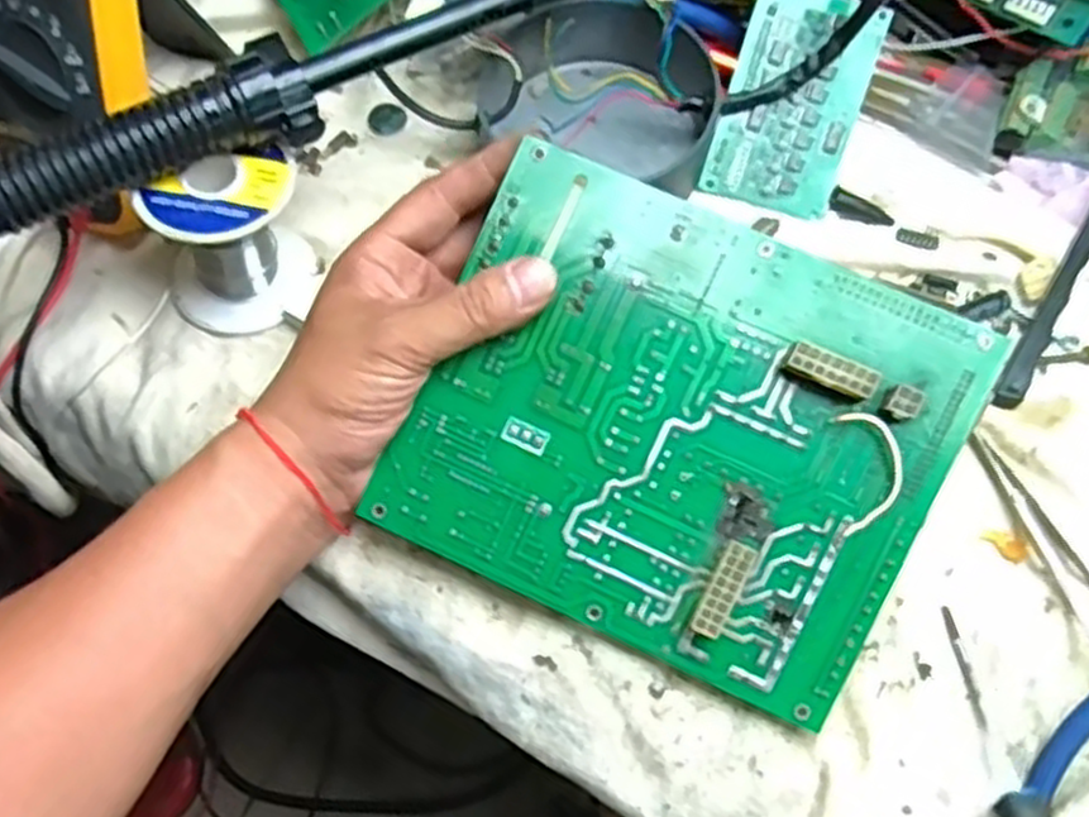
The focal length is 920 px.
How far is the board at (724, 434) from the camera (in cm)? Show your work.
Edge pixels: (463, 273), (935, 501)
True size ≈ 19.3 cm
Size in pixels = √((935 - 463)² + (501 - 273)²) = 524 px
Distance from the camera = focal length × true size / size in pixels = 920 × 19.3 / 524 = 33.9 cm
